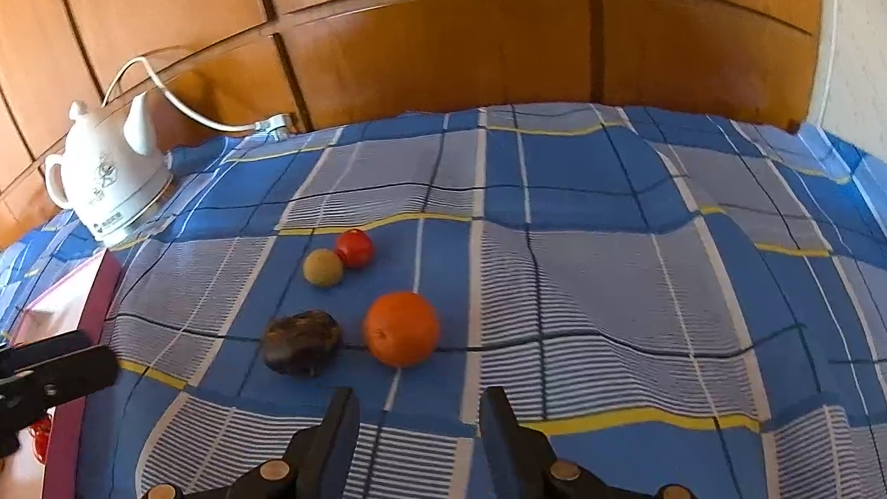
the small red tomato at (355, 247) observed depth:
25.7 cm.
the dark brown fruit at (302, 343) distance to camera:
19.5 cm.
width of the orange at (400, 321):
3.8 cm.
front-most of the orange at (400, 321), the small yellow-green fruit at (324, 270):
The orange.
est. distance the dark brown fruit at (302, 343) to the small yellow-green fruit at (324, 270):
6.9 cm.
